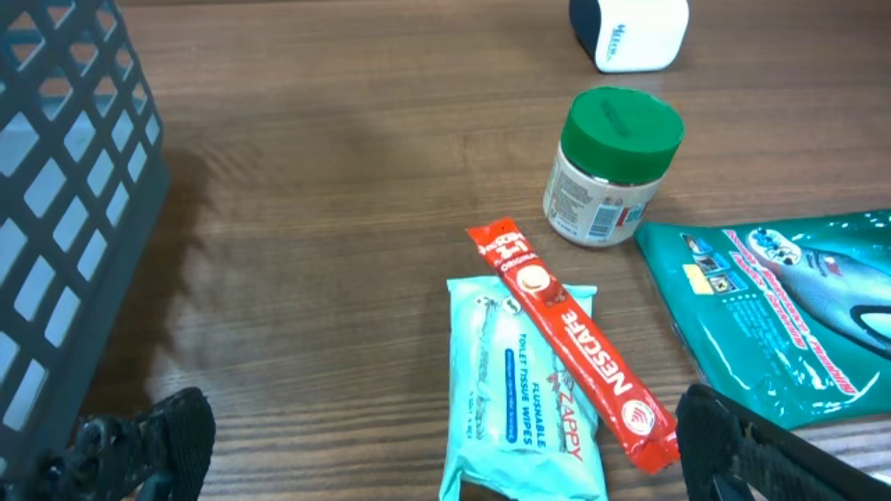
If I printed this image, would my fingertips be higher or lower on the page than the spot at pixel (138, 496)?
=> higher
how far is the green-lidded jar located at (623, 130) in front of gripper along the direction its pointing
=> roughly 18.7 cm
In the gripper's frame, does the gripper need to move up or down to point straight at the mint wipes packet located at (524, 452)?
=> down
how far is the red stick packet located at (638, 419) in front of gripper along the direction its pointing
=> roughly 7.6 cm
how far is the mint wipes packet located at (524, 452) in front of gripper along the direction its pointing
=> roughly 6.1 cm
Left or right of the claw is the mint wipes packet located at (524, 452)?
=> right
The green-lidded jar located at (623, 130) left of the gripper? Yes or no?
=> no
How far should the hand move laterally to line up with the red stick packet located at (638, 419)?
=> right by 8.5 cm
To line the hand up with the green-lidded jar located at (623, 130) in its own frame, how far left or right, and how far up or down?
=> right by 9.9 cm and up by 2.2 cm
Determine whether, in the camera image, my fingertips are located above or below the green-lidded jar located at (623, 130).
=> below
